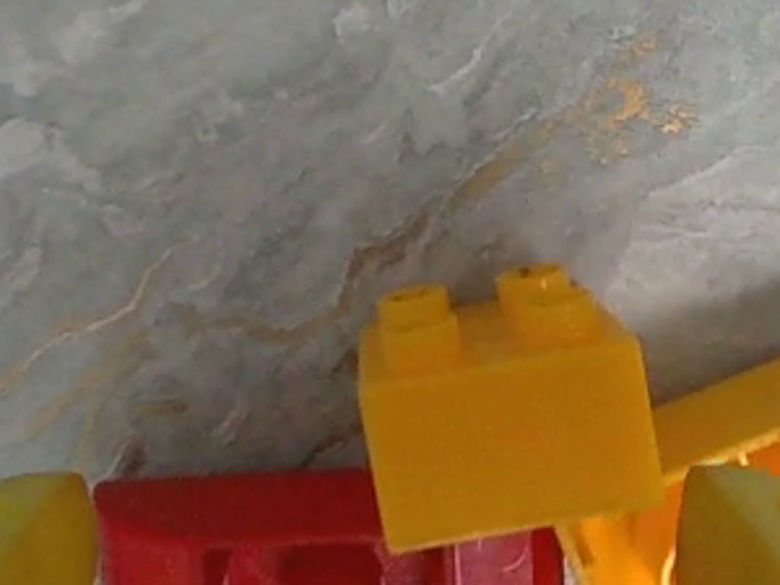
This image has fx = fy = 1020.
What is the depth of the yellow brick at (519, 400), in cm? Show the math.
Real size ≈ 3.1 cm
Endpoints: (366, 427), (645, 379)
Size in the image = √((645 - 366)² + (427 - 379)²) = 283 px
Depth = focal length × real size / size in the image = 1020 × 3.1 / 283 = 11.2 cm
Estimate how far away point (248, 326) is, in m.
0.14
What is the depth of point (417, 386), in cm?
11.5
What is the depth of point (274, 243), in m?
0.14
